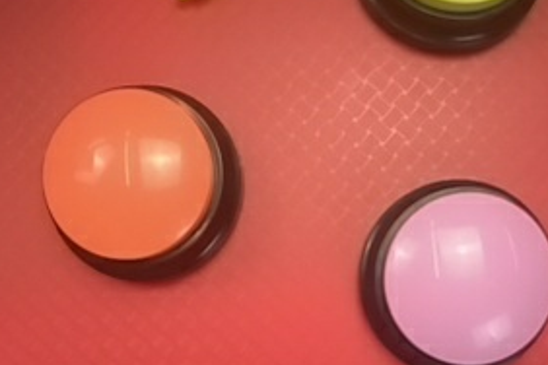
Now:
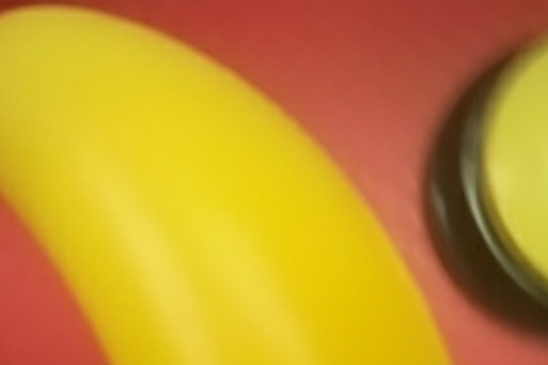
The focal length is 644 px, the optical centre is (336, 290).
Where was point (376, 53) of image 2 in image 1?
out of view
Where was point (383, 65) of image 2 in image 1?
out of view
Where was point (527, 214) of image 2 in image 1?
out of view
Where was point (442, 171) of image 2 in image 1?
out of view
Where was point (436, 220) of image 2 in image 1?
out of view
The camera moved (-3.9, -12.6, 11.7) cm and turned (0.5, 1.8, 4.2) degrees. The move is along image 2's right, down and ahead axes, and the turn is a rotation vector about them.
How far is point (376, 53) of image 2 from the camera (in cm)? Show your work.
Same point in image 1: out of view, so can't triangulate
Depth by eye ~ 18.3 cm
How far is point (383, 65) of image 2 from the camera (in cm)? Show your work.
Same point in image 1: out of view, so can't triangulate
Depth by eye ~ 18.2 cm
